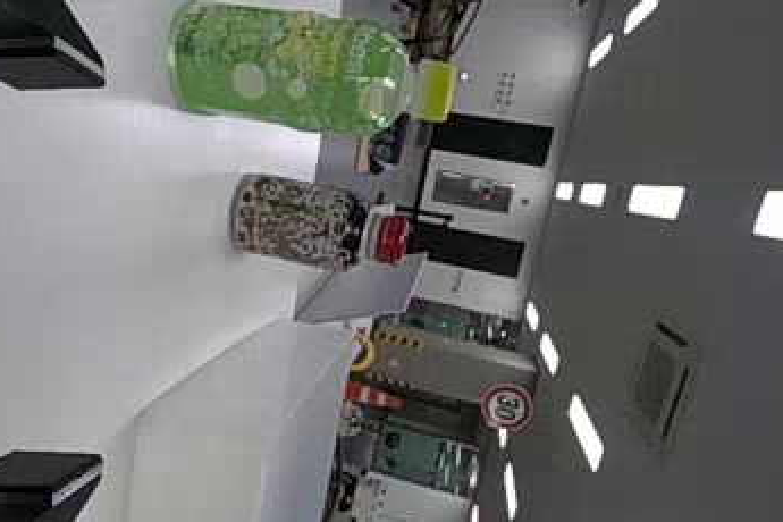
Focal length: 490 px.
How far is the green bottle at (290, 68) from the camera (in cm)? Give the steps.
True size ≈ 15.5 cm
Endpoints: (171, 48), (450, 95)
Size in the image = √((450 - 171)² + (95 - 48)²) = 283 px
Depth = focal length × true size / size in the image = 490 × 15.5 / 283 = 26.8 cm
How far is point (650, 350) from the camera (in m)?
3.767
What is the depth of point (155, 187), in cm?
28.1
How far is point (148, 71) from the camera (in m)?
0.254
